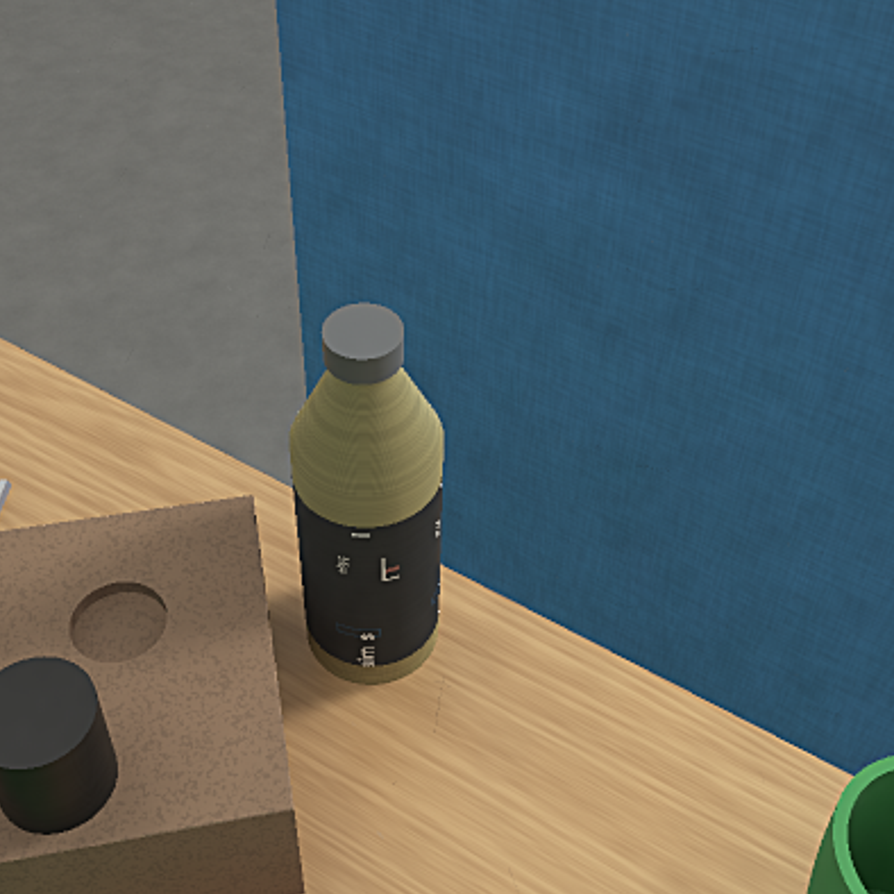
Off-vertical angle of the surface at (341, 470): 25 deg
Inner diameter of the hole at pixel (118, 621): 1.5 in
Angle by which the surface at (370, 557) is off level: 90 deg
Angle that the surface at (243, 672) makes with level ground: 0 deg
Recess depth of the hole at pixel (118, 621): 0.3 in
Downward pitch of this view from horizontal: 48 deg
